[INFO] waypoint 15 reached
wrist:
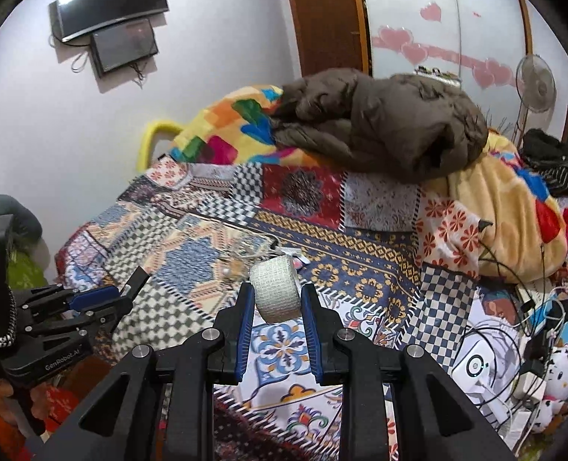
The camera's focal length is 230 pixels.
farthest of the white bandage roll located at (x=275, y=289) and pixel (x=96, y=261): pixel (x=96, y=261)
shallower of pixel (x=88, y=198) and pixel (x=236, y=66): pixel (x=88, y=198)
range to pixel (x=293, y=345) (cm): 27.1
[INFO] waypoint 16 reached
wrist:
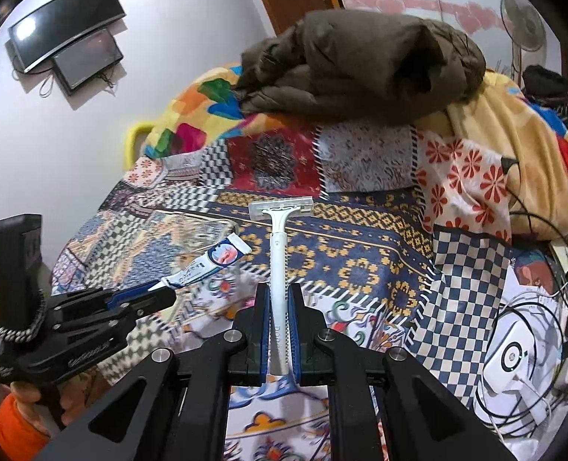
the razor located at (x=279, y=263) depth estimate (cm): 12.2
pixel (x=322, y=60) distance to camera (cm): 22.9
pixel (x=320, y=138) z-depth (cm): 34.2
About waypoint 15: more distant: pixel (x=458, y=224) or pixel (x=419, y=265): pixel (x=419, y=265)
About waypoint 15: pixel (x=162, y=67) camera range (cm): 104.4
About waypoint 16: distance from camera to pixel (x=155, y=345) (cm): 23.5
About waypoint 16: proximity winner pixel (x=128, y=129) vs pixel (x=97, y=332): pixel (x=97, y=332)
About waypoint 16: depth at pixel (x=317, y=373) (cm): 6.3
